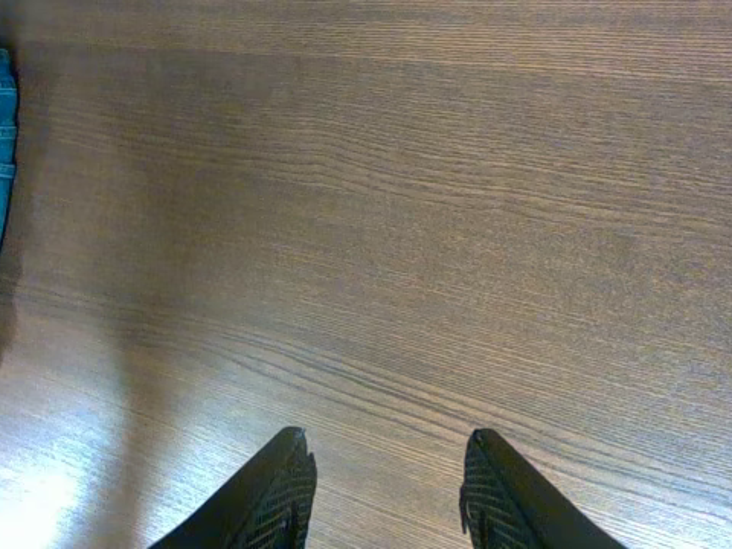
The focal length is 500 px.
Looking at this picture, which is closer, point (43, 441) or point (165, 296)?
point (165, 296)

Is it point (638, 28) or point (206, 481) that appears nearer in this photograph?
point (638, 28)

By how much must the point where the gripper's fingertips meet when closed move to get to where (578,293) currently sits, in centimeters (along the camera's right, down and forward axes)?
(14.2, -2.2, 23.8)

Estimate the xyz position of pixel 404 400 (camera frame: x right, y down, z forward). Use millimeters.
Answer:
(30, 94, 371)

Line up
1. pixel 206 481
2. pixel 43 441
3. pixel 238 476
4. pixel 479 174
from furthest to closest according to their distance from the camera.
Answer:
pixel 43 441 → pixel 206 481 → pixel 479 174 → pixel 238 476

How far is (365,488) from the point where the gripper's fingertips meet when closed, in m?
0.311

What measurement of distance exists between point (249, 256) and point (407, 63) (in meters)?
0.204

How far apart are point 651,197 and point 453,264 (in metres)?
0.140

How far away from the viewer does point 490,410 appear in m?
0.349

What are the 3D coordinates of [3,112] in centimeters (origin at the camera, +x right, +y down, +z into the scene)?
(-36.7, -16.5, 51.2)

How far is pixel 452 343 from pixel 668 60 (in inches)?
9.56

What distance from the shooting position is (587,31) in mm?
339

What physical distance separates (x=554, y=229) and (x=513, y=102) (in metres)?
0.098

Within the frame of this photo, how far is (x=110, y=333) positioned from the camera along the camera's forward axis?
0.473 metres

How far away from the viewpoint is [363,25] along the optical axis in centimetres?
40.0

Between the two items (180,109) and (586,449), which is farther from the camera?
(180,109)

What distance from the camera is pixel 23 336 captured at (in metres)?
0.513

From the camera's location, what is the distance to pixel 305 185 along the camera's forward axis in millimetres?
410

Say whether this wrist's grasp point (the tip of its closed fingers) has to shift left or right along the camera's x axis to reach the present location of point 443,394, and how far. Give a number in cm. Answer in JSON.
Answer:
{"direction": "right", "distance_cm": 5.3}

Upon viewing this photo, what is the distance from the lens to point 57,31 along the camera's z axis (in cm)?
51.9

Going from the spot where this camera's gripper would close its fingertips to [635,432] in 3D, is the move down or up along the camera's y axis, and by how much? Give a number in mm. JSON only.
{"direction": "down", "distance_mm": 69}

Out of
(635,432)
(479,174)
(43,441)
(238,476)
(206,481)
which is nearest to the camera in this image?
(238,476)

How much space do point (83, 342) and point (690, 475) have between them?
515 millimetres

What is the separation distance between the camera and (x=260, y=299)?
0.419 meters

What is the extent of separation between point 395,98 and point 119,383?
0.356m

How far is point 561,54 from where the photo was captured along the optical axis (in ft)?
1.132

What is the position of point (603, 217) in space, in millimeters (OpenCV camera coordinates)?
(162, -39, 330)
